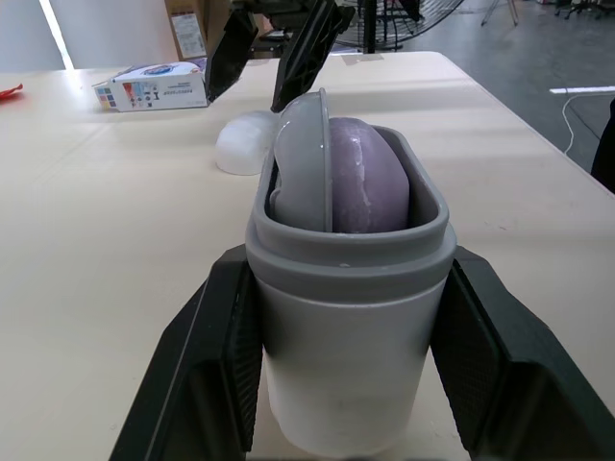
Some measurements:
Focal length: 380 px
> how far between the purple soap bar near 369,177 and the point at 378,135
0.5in
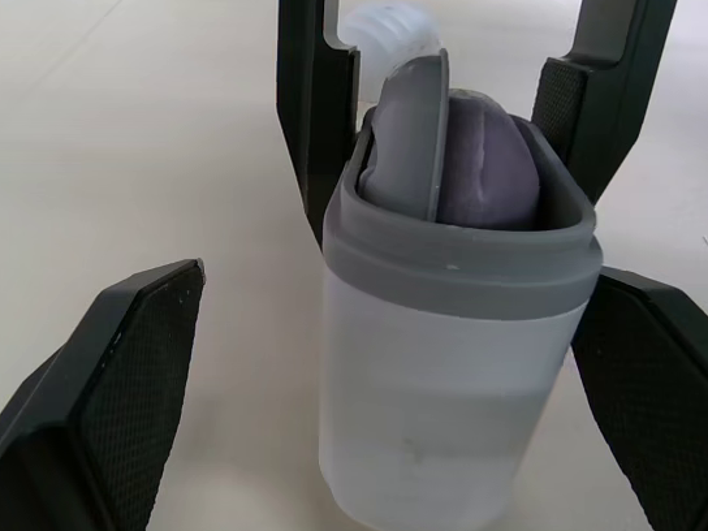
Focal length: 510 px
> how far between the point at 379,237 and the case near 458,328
0.7in
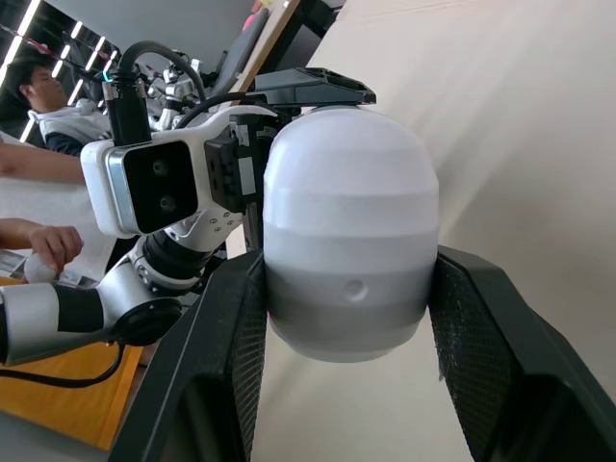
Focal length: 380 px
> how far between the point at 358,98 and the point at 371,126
2.3in
